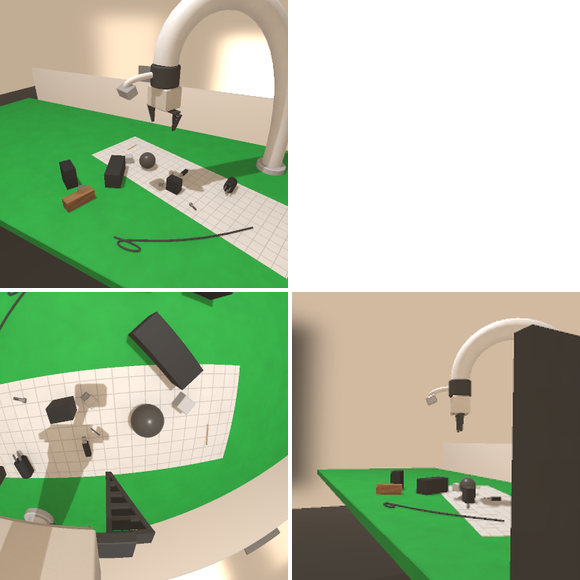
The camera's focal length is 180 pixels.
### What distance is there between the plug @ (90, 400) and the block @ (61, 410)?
5.3 cm

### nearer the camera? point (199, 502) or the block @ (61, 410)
the block @ (61, 410)

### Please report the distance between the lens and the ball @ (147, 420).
27.0 cm

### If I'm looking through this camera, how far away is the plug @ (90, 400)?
27.8 cm

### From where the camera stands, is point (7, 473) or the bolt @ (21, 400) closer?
the bolt @ (21, 400)

